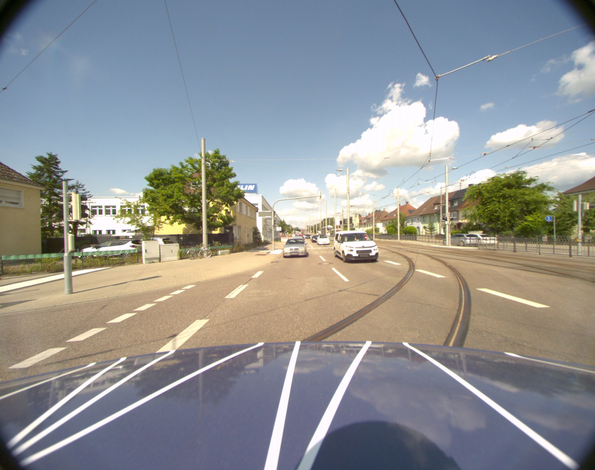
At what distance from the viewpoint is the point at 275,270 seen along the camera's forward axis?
35.2 feet

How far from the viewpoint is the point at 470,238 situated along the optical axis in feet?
66.3

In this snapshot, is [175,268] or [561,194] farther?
[561,194]

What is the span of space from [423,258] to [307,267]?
7116 millimetres

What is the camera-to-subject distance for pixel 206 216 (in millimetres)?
15620

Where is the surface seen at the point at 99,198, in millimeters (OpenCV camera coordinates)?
(-41845, -8145, 43993)

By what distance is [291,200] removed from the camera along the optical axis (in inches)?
834

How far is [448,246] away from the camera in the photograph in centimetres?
2095

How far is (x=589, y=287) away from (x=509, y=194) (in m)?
30.5

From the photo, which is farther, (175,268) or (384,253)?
(384,253)

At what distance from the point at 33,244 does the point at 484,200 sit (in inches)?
2070

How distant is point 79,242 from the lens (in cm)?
2124

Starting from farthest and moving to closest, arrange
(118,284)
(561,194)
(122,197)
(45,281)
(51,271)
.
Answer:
1. (122,197)
2. (561,194)
3. (51,271)
4. (45,281)
5. (118,284)

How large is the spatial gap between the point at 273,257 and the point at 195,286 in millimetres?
9324

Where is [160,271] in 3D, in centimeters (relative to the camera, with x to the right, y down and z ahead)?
(-728, 177, 1098)

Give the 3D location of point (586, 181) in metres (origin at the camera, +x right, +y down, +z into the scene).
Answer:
(33.79, -6.52, 24.56)

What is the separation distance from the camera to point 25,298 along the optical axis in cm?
660

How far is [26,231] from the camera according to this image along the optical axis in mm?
17160

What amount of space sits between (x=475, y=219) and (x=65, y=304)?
43.9m

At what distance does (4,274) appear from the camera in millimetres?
9508

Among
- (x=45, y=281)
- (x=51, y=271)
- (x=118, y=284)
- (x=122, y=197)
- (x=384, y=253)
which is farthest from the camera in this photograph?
(x=122, y=197)

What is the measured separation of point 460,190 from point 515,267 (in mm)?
48282

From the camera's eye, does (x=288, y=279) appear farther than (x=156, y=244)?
No
